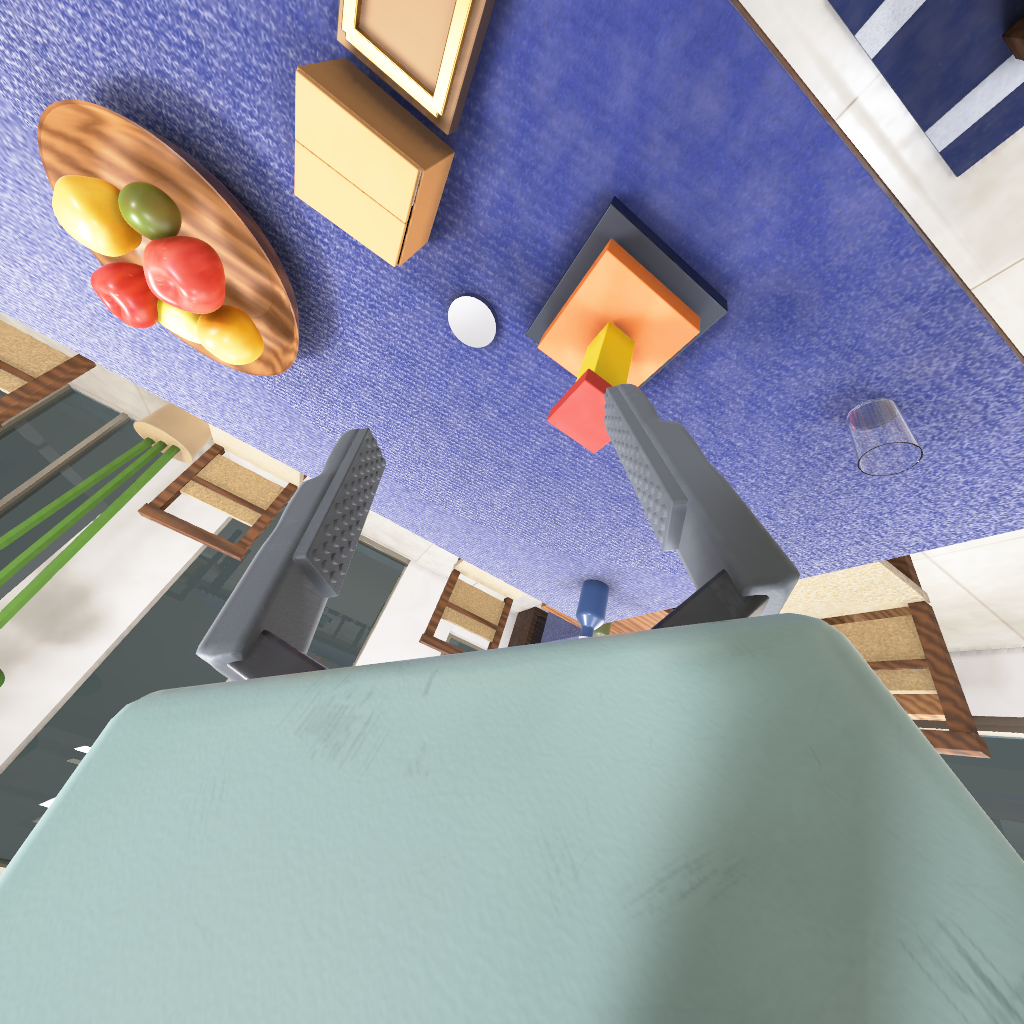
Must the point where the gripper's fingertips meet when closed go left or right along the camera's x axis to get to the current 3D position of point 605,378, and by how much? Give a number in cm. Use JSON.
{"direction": "right", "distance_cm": 12.5}

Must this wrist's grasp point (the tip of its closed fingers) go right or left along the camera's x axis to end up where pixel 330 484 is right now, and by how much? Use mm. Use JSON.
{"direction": "left", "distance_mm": 43}

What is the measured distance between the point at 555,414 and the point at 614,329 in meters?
0.175

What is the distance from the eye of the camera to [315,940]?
0.091 feet

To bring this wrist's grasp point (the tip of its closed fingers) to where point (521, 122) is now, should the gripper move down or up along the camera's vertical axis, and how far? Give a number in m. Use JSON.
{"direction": "up", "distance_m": 0.461}

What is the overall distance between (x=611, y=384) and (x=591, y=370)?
50mm

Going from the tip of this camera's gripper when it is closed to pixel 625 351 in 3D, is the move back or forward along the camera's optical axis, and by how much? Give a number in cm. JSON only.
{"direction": "forward", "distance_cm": 38.6}

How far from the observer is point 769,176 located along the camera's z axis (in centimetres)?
44.1

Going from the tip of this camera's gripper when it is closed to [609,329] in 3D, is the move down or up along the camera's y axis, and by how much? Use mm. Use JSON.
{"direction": "up", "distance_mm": 225}

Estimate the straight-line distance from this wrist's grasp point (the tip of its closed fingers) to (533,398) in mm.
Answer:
699

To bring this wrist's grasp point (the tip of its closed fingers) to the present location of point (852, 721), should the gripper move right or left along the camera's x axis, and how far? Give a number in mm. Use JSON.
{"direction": "right", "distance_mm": 38}

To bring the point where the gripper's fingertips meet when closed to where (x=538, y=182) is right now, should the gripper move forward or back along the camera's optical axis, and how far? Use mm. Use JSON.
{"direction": "forward", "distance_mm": 378}

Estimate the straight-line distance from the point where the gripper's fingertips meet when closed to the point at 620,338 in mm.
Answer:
477

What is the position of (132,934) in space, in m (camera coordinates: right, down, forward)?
(-0.030, 0.033, 0.029)

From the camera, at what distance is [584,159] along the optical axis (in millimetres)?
478

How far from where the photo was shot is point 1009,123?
0.783 meters

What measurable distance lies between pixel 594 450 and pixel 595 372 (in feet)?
0.318

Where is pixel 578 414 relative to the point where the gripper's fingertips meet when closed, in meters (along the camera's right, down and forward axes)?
(0.089, -0.090, 0.324)

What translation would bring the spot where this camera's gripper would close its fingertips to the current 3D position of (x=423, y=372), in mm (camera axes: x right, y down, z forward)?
(-189, -281, 697)

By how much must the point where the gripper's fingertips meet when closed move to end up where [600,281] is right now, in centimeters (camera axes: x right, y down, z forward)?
(12.8, -28.3, 37.3)
